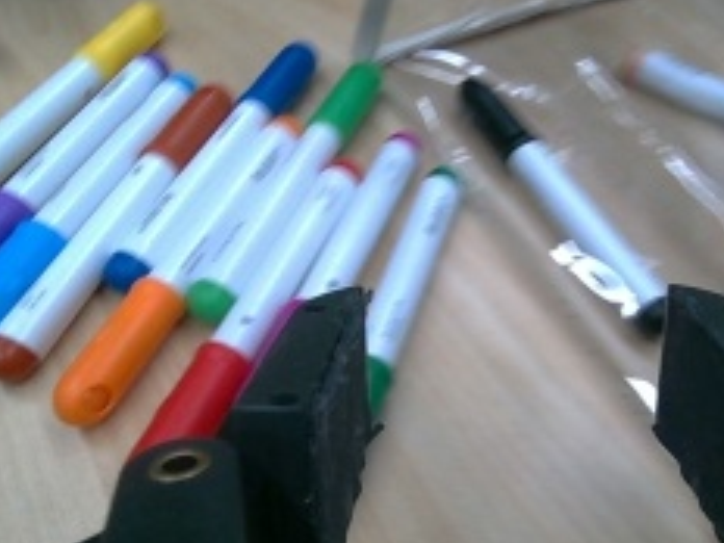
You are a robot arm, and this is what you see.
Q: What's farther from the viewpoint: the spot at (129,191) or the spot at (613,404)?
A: spot at (129,191)
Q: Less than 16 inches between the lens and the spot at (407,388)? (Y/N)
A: Y
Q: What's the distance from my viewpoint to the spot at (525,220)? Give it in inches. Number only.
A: 10.0
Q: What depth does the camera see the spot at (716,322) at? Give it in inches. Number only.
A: 3.3
